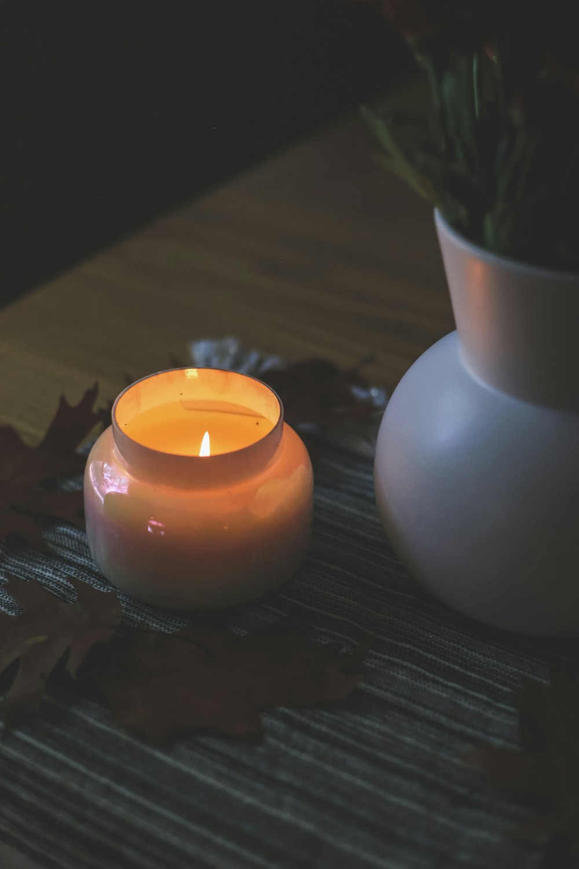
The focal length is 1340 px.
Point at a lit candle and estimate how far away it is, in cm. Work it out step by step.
Position in the image: (199, 490)
Endpoints: (194, 606), (202, 368)
Apparent size = sqrt((202 - 194)^2 + (606 - 368)^2) = 238 px
Physical size ≈ 10.5 cm
Distance = focal length * physical size / apparent size = 1340 * 10.5 / 238 = 59.1 cm
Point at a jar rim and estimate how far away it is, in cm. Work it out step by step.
Position in the image: (197, 463)
Endpoints: (117, 448), (281, 435)
Apparent size = sqrt((281 - 117)^2 + (448 - 435)^2) = 165 px
Physical size ≈ 7.0 cm
Distance = focal length * physical size / apparent size = 1340 * 7.0 / 165 = 56.8 cm
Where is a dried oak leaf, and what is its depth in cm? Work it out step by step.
Position in the image: (222, 678)
Endpoints: (102, 688), (359, 667)
Apparent size = sqrt((359 - 102)^2 + (688 - 667)^2) = 258 px
Physical size ≈ 11.0 cm
Distance = focal length * physical size / apparent size = 1340 * 11.0 / 258 = 57.1 cm
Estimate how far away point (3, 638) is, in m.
0.580
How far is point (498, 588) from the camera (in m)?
0.564
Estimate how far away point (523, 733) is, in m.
0.543
